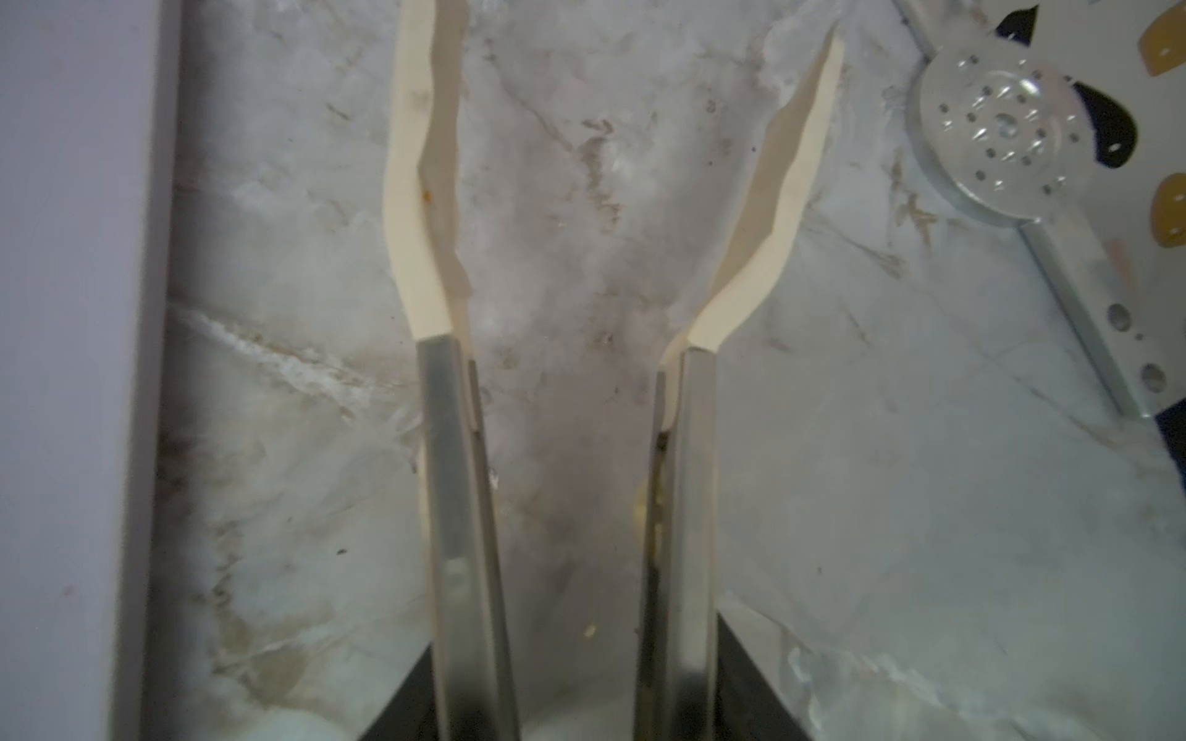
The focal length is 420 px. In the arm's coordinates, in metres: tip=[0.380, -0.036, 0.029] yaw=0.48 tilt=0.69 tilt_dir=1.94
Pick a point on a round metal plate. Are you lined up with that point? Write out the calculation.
Round metal plate: at (1007, 134)
Spot straight below the gripper: (574, 586)
Error right in the image ≈ 0.151 m
Error up in the image ≈ 0.134 m
Image right, in the arm's axes = (cos(yaw), sin(yaw)) = (cos(0.48), sin(0.48)) = (0.887, 0.462)
Image up, in the arm's axes = (-sin(yaw), cos(yaw)) = (-0.462, 0.887)
Move = error right · image right + error up · image up = 0.151 · (0.887, 0.462) + 0.134 · (-0.462, 0.887) = (0.072, 0.189) m
Goal = tip + move = (0.380, -0.036) + (0.072, 0.189) = (0.452, 0.153) m
Length of the move = √(0.072² + 0.189²) = 0.202 m
Lined up (within 0.02 m)? 0.202 ≥ 0.02, so no
